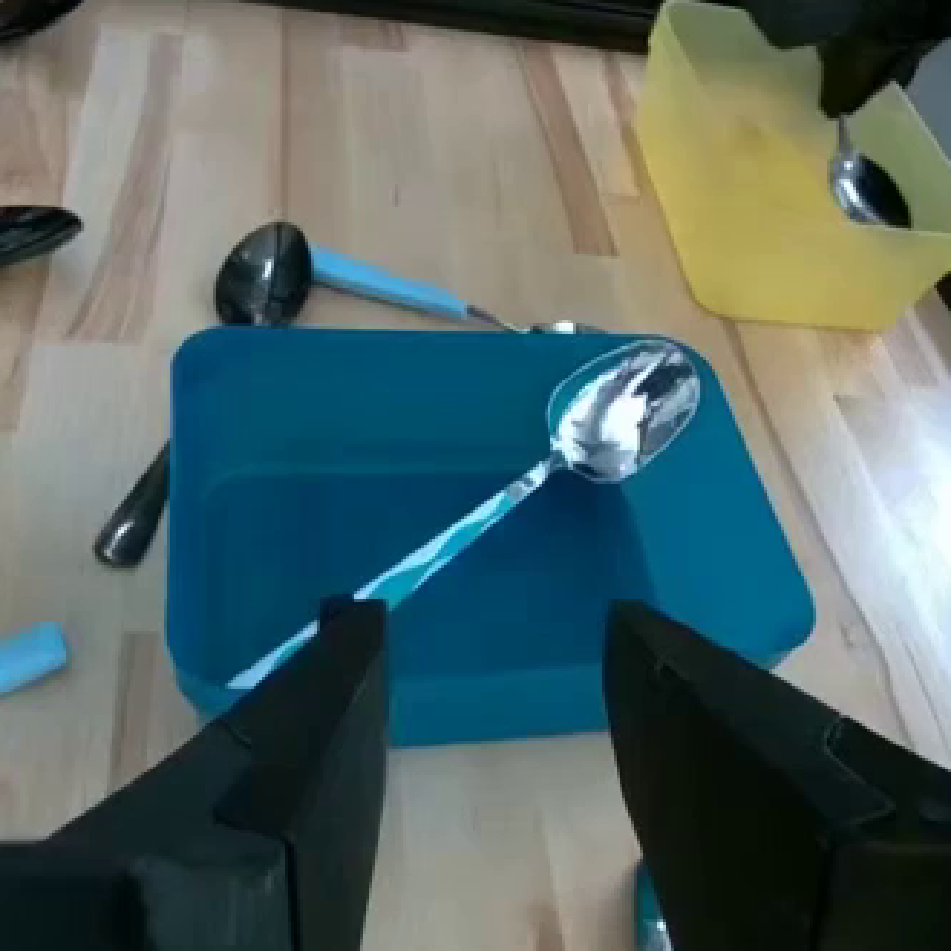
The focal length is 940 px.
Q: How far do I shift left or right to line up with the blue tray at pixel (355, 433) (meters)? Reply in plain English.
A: I need to move sideways to line up with the blue tray at pixel (355, 433), and the move is 0.038 meters to the left.
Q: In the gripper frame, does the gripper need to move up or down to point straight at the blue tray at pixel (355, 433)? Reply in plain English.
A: For pointing at the blue tray at pixel (355, 433), the required vertical shift in the gripper frame is down.
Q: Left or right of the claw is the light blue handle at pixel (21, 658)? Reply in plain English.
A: Compared with the jaws, the light blue handle at pixel (21, 658) is off to the left.
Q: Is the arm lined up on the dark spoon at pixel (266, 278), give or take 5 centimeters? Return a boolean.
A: false
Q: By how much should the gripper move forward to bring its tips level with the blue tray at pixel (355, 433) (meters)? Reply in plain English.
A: The gripper's remaining advance to be level with the blue tray at pixel (355, 433) is 0.231 meters.
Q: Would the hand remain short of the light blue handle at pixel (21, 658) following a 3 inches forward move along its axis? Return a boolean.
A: true
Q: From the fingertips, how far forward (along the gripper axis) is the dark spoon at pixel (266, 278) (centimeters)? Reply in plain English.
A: The along-axis distance from the fingertips to the dark spoon at pixel (266, 278) works out to 29.0 centimeters.
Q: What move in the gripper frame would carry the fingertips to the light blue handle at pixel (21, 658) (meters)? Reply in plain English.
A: The hand-frame displacement from the fingertips to the light blue handle at pixel (21, 658) is 0.133 meters to the left, 0.089 meters down and 0.149 meters forward.
